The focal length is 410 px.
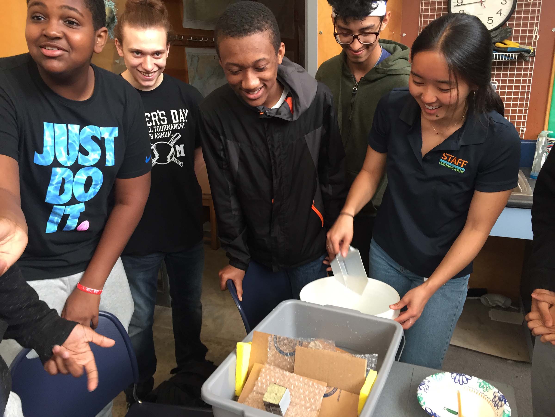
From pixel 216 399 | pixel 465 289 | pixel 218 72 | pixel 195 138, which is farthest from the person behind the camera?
pixel 218 72

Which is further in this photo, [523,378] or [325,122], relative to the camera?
[523,378]

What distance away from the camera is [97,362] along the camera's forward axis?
1.08m

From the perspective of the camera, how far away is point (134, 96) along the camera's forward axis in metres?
1.22

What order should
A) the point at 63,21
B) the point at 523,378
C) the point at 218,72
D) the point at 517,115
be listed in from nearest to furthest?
the point at 63,21
the point at 523,378
the point at 517,115
the point at 218,72

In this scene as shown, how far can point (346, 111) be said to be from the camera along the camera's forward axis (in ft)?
5.40

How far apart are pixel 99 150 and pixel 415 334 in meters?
1.06

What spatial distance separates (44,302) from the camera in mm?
881

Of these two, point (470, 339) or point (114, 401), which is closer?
point (114, 401)

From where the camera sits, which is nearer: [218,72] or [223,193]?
[223,193]

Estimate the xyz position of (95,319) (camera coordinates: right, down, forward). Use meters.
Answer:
(-0.50, 0.30, 1.12)

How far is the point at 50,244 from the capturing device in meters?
1.07

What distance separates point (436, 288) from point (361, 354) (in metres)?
0.35

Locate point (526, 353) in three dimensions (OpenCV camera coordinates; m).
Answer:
(1.34, 0.78, 2.20)

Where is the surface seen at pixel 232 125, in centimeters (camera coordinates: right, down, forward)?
(-14, -27, 132)

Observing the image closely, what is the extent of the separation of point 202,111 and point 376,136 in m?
0.57

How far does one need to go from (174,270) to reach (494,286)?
206cm

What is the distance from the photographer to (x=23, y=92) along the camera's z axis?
38.7 inches

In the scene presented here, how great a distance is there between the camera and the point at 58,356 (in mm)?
845

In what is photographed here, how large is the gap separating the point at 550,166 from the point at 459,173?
236 mm

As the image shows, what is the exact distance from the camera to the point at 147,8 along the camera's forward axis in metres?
1.49

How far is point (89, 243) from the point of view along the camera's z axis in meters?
1.18

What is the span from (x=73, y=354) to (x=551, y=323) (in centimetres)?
109
